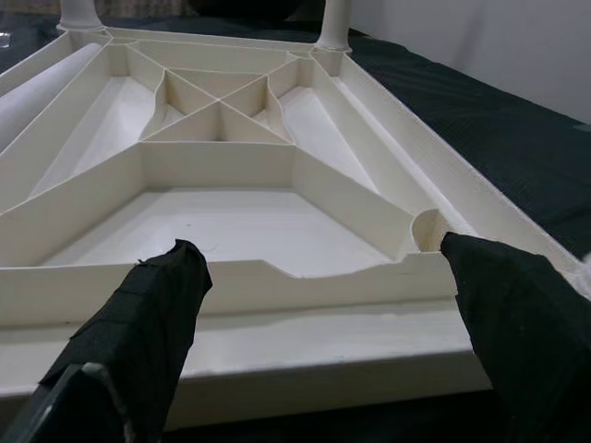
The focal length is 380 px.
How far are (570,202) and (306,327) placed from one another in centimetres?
27.7

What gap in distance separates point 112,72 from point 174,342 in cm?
36.7

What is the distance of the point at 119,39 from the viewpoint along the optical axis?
412 mm

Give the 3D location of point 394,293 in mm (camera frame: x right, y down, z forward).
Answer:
(37, 28, 152)

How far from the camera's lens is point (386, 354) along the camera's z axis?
0.131 metres

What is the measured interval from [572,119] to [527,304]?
1.863 feet

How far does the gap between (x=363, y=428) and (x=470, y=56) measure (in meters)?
0.675

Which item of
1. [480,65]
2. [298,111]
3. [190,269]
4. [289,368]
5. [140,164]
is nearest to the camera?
[190,269]

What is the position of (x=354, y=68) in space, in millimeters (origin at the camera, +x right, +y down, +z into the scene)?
(58, -167, 414)

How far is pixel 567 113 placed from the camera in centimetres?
53.2

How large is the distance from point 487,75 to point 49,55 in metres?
0.608

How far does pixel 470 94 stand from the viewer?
1.779 ft

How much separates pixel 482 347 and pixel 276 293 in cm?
7.7

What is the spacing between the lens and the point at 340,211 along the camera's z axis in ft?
0.706

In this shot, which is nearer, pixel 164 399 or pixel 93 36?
pixel 164 399

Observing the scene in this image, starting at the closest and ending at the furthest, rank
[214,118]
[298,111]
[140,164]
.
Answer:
[140,164] < [214,118] < [298,111]

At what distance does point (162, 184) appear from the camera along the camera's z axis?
21.9cm

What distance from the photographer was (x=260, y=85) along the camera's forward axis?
0.328 meters

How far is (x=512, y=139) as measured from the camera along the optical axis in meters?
0.409

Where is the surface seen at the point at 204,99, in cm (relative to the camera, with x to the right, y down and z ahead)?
(-7.2, -9.3, 28.6)

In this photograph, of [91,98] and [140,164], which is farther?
[91,98]

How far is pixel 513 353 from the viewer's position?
73 millimetres

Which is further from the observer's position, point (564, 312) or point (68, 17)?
point (68, 17)
